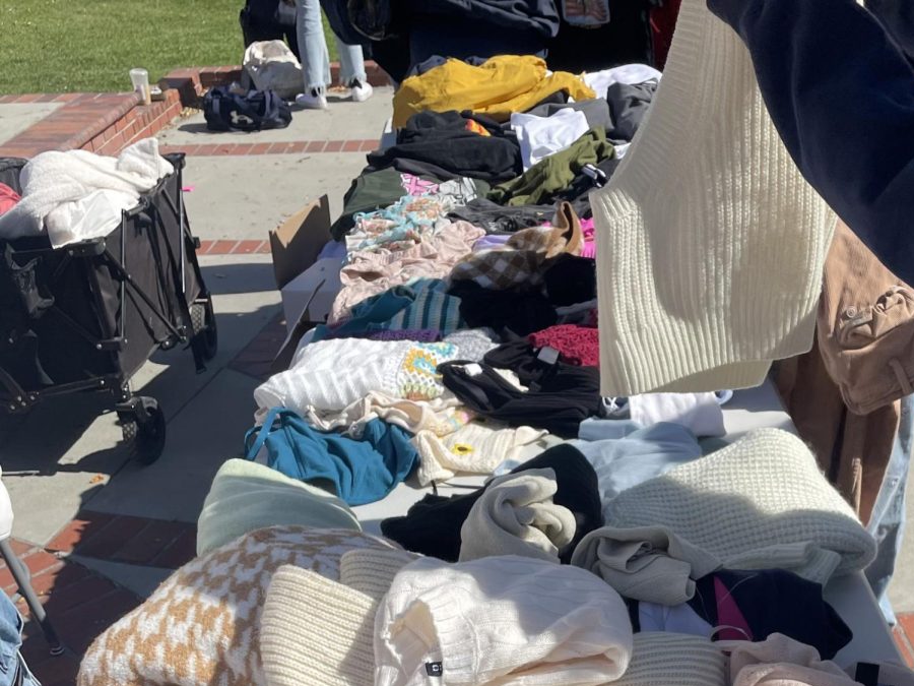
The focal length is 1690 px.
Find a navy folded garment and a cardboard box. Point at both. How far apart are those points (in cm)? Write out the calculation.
Navy folded garment: at (453, 511), depth ≈ 212.9 cm
Cardboard box: at (306, 264), depth ≈ 333.2 cm
Offset in the image plane ≈ 64.9 cm
Depth offset = 333.2 - 212.9 = 120.3 cm
Straight-line distance = sqrt(offset in the image plane^2 + depth offset^2) = sqrt(64.9^2 + 120.3^2) = 136.7 cm
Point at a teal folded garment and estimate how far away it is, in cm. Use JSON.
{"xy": [335, 455], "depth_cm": 241.2}
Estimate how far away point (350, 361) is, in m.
2.58
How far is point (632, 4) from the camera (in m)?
4.29
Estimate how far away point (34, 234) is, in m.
3.17
